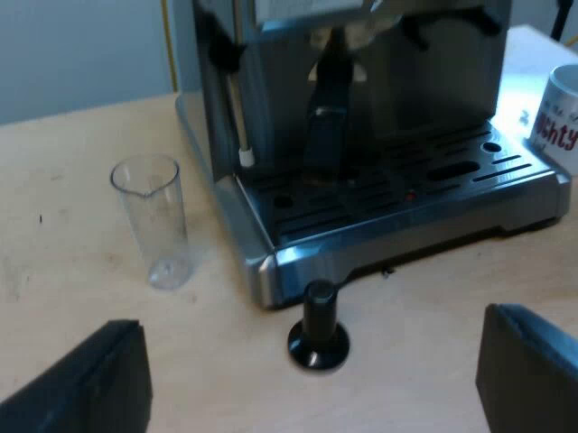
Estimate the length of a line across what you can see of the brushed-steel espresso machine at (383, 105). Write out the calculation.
True span: about 32.2 cm
Edge pixels: (200, 163), (501, 68)
Apparent span = sqrt((501 - 200)^2 + (163 - 68)^2) = 316 px
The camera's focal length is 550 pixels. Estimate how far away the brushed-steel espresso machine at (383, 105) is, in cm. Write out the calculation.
Distance from the camera = focal length * true span / apparent span = 550 * 32.2 / 316 = 56.0 cm
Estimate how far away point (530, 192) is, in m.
0.502
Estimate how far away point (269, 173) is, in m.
0.512
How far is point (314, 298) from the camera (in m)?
0.389
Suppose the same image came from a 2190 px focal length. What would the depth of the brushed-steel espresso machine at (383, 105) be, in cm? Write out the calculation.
Distance from the camera = focal length * true span / apparent span = 2190 * 32.2 / 316 = 223.2 cm
